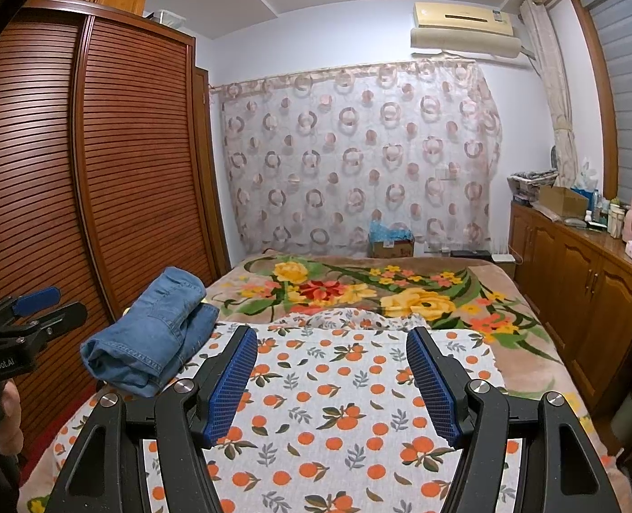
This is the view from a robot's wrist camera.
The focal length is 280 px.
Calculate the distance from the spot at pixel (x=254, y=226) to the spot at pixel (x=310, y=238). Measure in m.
It's about 0.5 meters.

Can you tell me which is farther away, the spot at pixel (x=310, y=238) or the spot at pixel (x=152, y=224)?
Looks like the spot at pixel (x=310, y=238).

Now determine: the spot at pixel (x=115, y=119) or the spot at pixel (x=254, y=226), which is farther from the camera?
My answer is the spot at pixel (x=254, y=226).

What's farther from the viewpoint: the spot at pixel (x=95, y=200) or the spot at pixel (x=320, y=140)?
The spot at pixel (x=320, y=140) is further away.

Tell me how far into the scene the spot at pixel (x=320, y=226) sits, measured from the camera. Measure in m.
Maybe 2.4 meters.

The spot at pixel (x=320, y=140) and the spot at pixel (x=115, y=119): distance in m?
1.6 meters

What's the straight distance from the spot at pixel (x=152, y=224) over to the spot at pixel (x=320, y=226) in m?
Looks like 1.5 meters.

